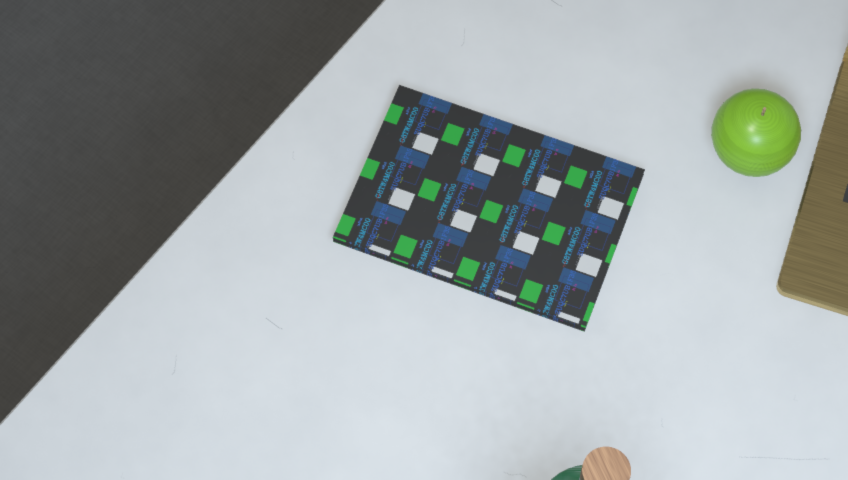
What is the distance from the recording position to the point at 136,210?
7.579ft

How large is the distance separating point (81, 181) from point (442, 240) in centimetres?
83.0

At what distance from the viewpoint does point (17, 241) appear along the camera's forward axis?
2294 mm

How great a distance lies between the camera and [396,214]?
1.61m

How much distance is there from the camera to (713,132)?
1612mm

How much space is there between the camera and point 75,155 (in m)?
2.34

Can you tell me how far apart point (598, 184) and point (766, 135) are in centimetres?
14.0

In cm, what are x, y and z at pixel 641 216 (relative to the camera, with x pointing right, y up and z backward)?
(17.5, 1.9, -162.5)

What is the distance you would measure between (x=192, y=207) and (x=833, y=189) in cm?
91.1

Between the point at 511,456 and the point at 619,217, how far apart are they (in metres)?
0.21

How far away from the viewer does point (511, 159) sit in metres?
1.63

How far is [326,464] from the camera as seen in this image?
154.3 centimetres

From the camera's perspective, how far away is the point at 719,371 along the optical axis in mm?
1574

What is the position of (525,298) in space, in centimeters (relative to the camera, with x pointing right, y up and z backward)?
(8.0, -4.6, -158.6)

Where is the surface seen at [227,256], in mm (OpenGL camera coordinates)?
(-157, -13, -1610)

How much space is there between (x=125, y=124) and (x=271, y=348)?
2.741 feet

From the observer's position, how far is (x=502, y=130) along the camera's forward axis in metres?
1.64

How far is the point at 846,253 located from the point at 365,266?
1.254 feet
